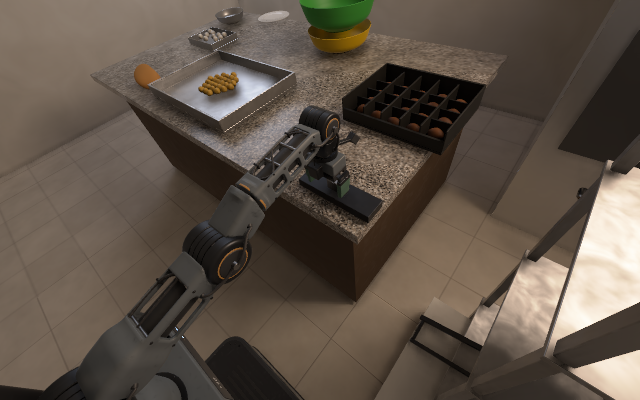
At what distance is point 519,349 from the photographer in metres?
0.65

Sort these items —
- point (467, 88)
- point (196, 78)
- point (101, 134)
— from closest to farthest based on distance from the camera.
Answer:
point (467, 88) → point (196, 78) → point (101, 134)

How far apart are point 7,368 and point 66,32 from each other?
2.54 meters

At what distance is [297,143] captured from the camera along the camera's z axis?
560mm

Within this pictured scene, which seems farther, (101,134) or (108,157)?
(101,134)

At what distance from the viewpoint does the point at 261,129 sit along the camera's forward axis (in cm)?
106.3

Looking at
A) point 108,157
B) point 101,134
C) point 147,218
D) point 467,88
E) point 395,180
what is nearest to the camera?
point 395,180

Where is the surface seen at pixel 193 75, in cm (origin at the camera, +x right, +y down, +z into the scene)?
(-65.6, -64.6, 142.4)

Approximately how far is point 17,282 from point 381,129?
91.55 inches

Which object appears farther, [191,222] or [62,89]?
[62,89]

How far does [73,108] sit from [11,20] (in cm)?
71.0

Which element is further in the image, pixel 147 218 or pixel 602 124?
pixel 147 218

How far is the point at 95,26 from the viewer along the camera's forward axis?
246.3 centimetres

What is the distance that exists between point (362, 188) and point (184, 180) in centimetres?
175.4

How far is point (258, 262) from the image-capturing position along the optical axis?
157.8cm

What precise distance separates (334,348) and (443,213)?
98.0cm

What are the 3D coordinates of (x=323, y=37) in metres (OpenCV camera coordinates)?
(0.019, -0.888, 1.501)

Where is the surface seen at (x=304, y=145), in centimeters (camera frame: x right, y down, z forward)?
(-3.1, -10.9, 54.8)

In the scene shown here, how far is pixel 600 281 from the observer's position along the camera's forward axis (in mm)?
398

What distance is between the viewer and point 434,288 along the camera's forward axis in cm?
136.6

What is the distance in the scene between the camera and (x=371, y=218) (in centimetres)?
72.7

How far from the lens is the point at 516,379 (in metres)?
0.45

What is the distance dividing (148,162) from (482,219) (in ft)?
8.29
